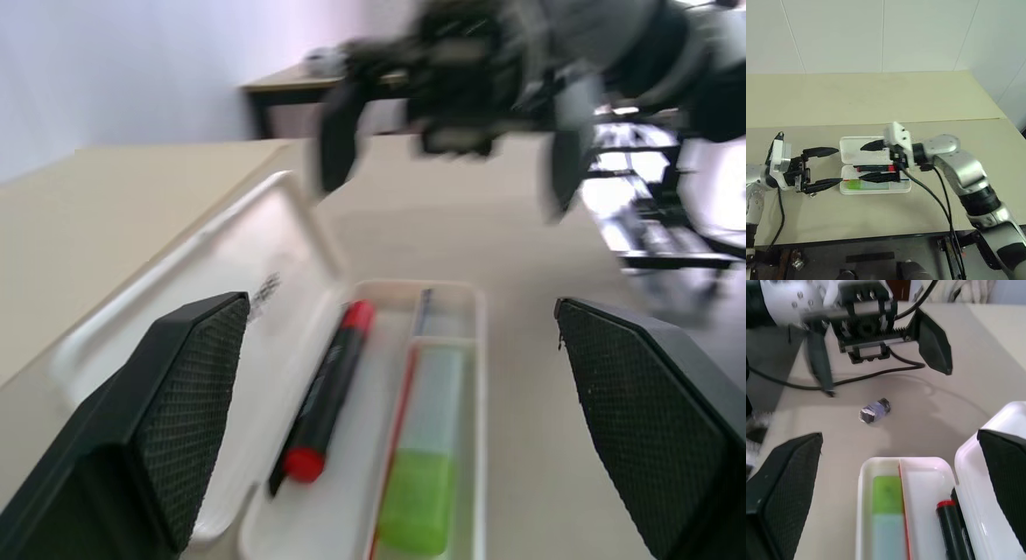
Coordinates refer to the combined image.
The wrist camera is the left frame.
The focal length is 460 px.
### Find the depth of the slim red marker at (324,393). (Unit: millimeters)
258 millimeters

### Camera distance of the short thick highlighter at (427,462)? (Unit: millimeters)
218 millimeters

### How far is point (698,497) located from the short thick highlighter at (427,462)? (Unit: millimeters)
168 millimeters

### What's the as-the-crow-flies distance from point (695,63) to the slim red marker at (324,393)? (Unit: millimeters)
306 millimeters

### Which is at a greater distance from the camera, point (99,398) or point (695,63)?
point (695,63)

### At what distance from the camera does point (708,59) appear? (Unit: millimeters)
284 millimeters

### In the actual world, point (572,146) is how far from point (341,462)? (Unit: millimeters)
193 millimeters

